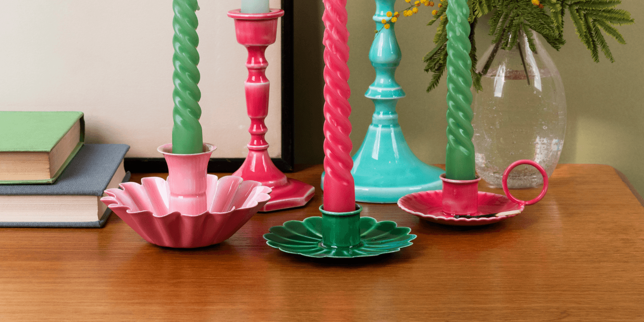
Estimate, in the real 3D scene, the distance from the green scalloped candle holder at 339,235 to the glass vase at 518,113. Give it in m. Answer: 0.251 meters
closest to cam between the green scalloped candle holder at 339,235 and the glass vase at 518,113? Answer: the green scalloped candle holder
the glass vase at 518,113 broader than 0.19 meters Answer: no
How long do you think the glass vase at 518,113 is? Give it in m. Answer: 0.142 meters
